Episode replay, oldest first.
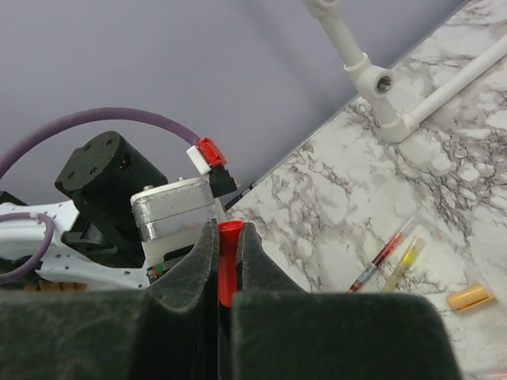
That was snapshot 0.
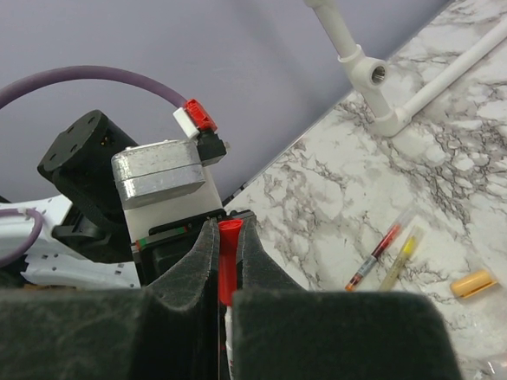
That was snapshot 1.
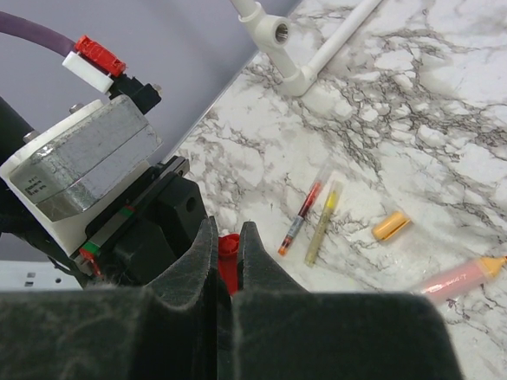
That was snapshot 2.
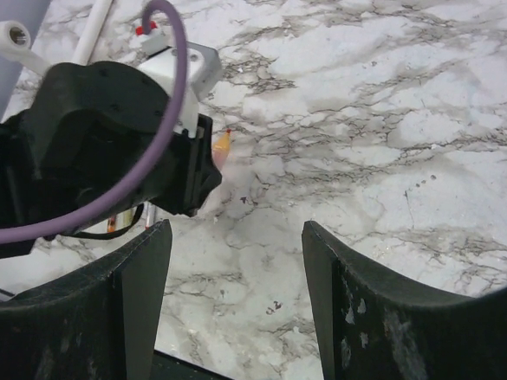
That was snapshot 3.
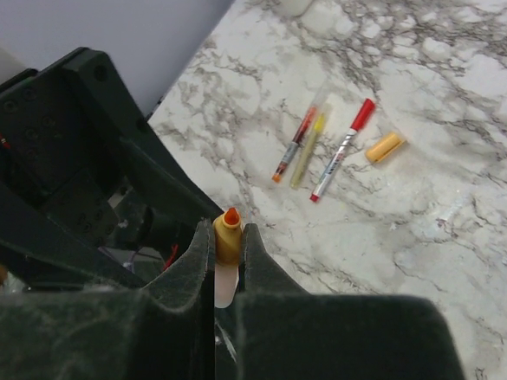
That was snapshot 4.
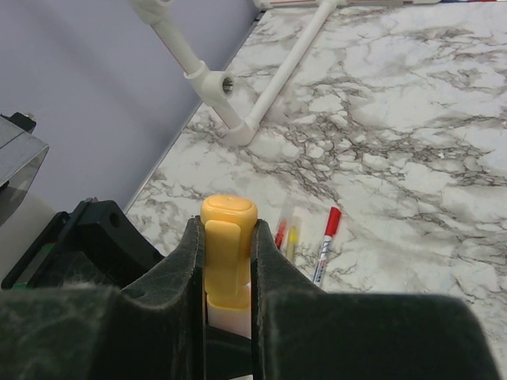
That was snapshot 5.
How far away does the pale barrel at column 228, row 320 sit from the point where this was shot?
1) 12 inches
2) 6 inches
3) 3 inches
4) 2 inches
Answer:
2
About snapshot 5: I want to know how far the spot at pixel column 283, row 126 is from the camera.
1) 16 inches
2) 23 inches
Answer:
2
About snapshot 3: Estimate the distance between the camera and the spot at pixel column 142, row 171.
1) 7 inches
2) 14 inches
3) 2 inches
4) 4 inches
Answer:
1
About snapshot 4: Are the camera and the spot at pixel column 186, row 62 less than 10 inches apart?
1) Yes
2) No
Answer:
2
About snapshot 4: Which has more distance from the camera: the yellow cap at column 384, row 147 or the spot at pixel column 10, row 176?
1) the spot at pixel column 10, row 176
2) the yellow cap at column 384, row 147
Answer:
2
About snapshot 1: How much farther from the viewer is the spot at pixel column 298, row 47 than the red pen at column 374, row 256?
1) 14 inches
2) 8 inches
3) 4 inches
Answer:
2
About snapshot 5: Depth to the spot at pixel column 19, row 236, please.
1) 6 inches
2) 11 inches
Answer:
1
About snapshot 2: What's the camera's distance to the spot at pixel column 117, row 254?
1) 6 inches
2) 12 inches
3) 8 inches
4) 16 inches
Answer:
1
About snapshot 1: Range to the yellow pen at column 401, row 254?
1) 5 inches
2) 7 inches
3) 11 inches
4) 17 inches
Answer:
4
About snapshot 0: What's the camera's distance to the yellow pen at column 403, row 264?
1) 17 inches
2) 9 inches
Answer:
1
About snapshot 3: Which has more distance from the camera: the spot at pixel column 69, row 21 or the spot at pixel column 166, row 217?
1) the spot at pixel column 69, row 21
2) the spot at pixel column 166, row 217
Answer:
1
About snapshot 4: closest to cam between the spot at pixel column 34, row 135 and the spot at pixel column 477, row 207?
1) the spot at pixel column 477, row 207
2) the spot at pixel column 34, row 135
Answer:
2
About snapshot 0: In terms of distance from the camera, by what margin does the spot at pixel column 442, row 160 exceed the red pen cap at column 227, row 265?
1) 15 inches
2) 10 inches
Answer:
1
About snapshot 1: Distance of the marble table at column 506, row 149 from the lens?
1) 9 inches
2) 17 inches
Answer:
2
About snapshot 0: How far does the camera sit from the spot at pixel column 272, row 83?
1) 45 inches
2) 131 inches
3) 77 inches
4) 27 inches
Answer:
4
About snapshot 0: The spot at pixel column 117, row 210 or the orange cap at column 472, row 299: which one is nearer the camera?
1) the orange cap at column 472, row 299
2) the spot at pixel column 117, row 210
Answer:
2
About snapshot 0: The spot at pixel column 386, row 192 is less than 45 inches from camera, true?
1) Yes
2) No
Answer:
1
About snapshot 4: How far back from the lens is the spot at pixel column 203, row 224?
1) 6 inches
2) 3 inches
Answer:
1
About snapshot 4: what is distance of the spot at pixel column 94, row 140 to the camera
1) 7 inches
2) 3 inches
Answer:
1
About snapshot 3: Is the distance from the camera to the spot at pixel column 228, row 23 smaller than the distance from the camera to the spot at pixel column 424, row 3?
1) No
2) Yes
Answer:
1
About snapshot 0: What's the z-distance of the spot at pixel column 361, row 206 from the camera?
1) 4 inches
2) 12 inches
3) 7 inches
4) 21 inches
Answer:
4
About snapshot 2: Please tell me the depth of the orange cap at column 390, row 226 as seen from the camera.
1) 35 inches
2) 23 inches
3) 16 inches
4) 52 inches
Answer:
3
